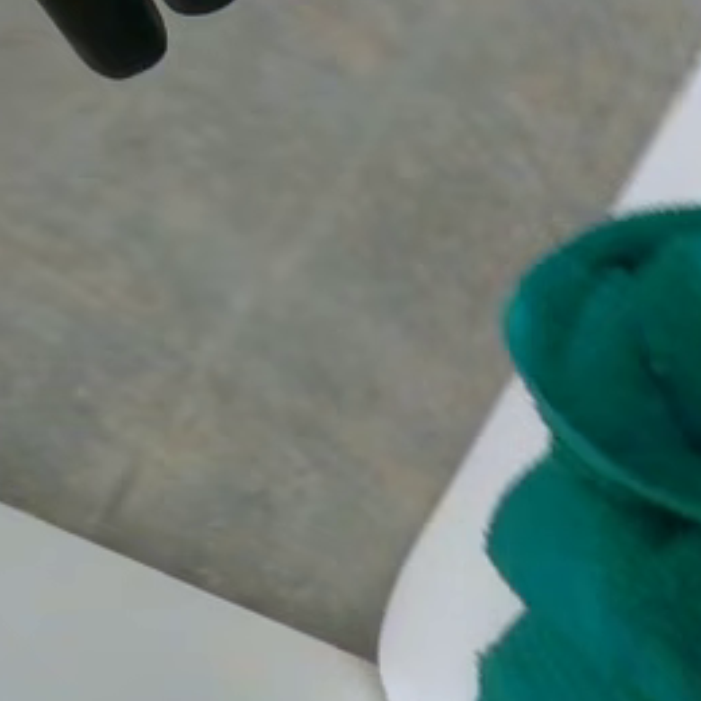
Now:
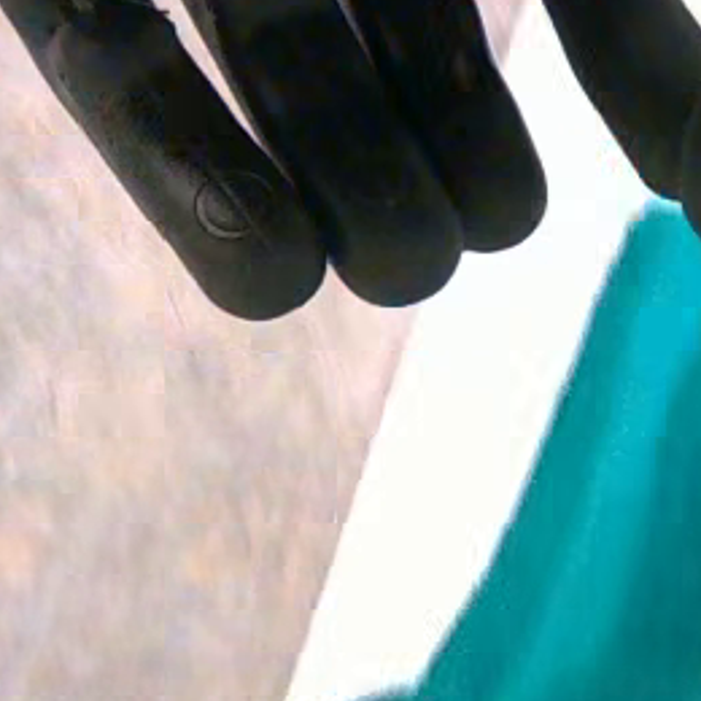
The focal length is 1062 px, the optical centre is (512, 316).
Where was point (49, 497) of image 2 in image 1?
[401, 1]
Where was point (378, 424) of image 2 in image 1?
out of view
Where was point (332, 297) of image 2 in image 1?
out of view
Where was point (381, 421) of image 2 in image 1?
out of view
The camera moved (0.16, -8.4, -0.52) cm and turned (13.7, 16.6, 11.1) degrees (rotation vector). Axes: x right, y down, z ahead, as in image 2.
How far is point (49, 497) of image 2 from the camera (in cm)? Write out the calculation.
Same point in image 1: (401, 1)
Lens distortion: small
Corrected for the turn = (401, 1) rotated by (-13.7, -16.6, -11.1) degrees = (44, 308)
Disparity in y = 308 − 497 = -189 px
Pixels from centre = 308 − 316 = -8 px
Depth = (focal length × move down − pixels from centre × move ahead) / disparity = (1062 × (-8.4) − (-8) × (-0.52)) / (-189) = (-8920.8 − 4.16) / (-189) = -8924.96 / (-189) = 47.2 cm
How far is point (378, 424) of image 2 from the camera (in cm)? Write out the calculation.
Same point in image 1: out of view, so can't triangulate
Estimated depth ≈ 55.7 cm
